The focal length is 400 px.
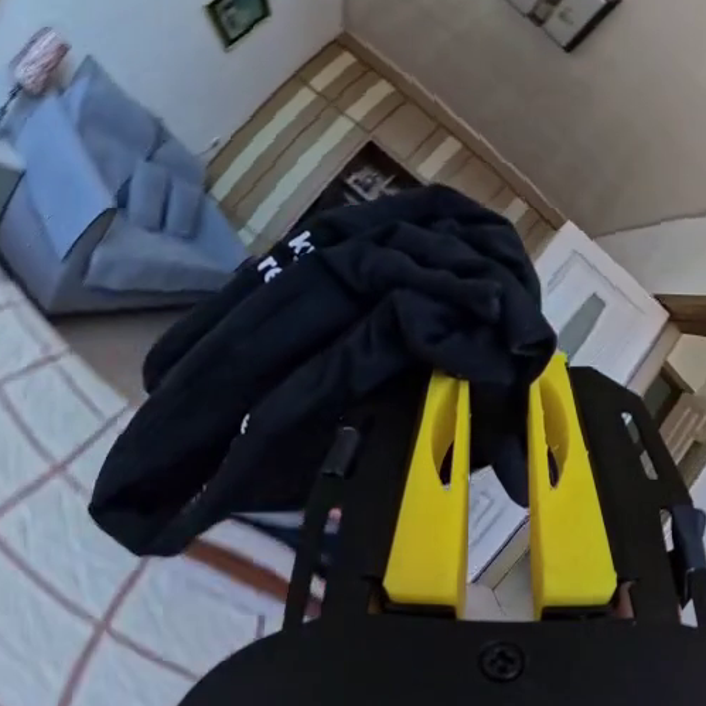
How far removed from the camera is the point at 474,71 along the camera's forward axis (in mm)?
2578

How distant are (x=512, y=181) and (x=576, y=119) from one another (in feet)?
4.115

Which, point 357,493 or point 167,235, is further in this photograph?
point 167,235

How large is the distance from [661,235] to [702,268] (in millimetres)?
763

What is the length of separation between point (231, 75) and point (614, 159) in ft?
9.968

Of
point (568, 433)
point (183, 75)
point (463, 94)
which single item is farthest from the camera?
point (463, 94)

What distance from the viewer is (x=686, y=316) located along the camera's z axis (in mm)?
1664

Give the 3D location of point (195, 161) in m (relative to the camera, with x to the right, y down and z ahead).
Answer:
(-1.376, -1.508, 3.042)

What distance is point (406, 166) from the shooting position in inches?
138.74

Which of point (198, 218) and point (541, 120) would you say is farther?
point (198, 218)

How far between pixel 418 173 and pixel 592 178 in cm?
161.9

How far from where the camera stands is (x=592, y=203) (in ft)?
9.157

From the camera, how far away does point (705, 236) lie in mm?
1661

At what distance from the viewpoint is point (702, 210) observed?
1743 millimetres

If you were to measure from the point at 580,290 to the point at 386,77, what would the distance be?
117.08 inches

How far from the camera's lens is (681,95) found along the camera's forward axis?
1.261 metres

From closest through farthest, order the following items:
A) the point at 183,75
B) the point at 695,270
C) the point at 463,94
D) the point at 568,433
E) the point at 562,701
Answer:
1. the point at 562,701
2. the point at 568,433
3. the point at 695,270
4. the point at 183,75
5. the point at 463,94

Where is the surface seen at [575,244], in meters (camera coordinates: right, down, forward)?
(1.203, -0.627, 1.915)

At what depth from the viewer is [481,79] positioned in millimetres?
2604

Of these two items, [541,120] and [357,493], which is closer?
[357,493]

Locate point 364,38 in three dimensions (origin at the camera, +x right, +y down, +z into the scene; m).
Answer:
(-0.129, -3.030, 3.240)

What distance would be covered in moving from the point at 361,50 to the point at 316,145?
1.096 metres

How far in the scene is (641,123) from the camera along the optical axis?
1666 millimetres
